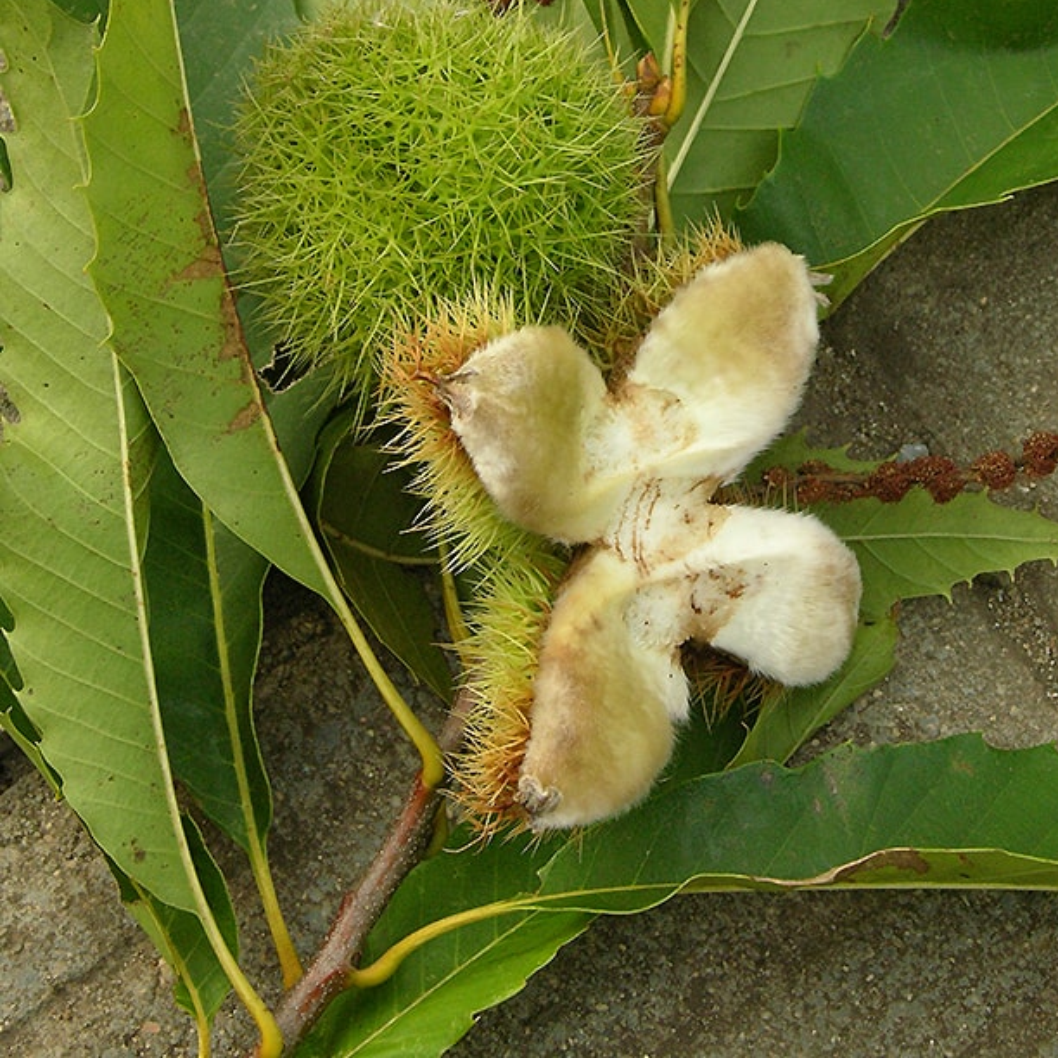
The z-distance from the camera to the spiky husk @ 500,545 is 40.0 cm.
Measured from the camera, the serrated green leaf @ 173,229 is 39.7 cm away.
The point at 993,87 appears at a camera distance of 43.7 cm.
